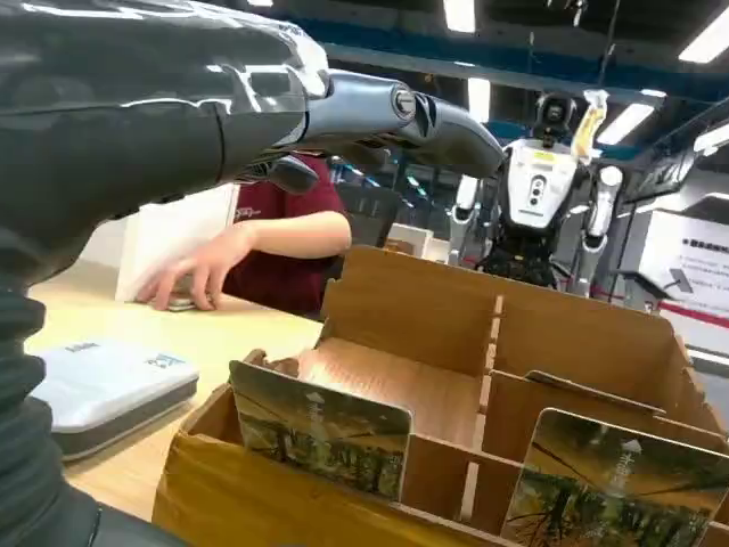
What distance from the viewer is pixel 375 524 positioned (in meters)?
0.143

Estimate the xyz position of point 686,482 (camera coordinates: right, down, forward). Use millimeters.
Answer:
(89, 58, 130)

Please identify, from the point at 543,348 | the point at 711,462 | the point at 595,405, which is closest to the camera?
the point at 711,462

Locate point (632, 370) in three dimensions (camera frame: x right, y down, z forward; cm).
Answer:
(14.9, 5.4, 26.5)

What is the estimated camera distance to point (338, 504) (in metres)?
0.146

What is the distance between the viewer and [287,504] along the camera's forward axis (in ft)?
0.492

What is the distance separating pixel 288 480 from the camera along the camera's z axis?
0.493 ft

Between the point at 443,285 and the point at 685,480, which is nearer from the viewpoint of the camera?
the point at 685,480

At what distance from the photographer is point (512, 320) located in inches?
10.94

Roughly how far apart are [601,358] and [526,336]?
0.140 feet

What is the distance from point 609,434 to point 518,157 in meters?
2.016

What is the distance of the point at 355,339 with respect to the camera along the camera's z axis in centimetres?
29.9

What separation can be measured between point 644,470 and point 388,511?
2.87 inches

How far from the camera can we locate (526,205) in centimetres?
197.4

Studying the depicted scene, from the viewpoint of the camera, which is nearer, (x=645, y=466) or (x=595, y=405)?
(x=645, y=466)

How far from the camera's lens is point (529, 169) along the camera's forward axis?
1981 mm

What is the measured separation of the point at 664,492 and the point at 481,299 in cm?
15.6

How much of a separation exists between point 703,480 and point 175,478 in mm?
158

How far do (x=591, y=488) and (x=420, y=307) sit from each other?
0.525 ft

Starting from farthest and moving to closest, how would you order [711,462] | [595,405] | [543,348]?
1. [543,348]
2. [595,405]
3. [711,462]

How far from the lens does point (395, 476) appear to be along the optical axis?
0.141 m

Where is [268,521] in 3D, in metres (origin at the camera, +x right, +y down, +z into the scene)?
(-0.030, 0.077, 0.152)

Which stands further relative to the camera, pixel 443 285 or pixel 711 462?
pixel 443 285
